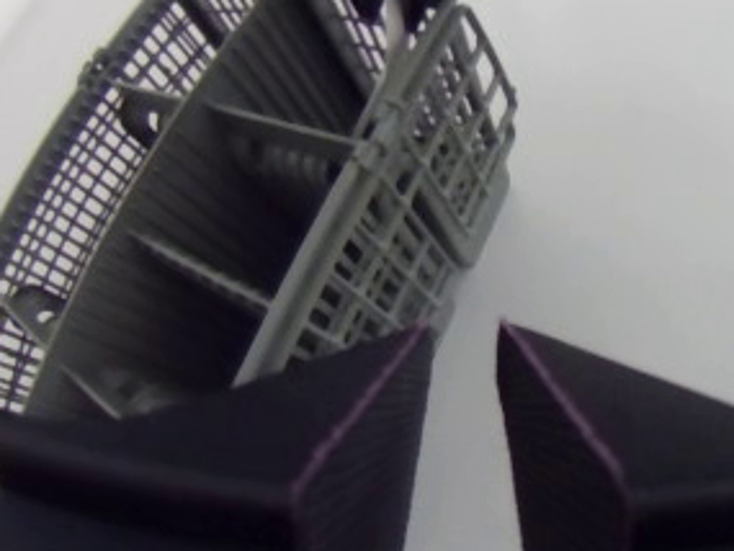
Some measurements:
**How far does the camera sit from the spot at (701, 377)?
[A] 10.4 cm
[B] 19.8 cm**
[B]

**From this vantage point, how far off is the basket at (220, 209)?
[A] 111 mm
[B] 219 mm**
[B]

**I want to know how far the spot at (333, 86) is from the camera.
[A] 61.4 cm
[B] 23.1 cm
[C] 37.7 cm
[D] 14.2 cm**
[B]

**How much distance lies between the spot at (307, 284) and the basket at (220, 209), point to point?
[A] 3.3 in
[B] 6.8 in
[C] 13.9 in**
[A]

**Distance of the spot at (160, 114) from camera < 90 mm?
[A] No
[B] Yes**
[A]

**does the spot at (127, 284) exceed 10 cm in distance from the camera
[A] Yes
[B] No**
[A]

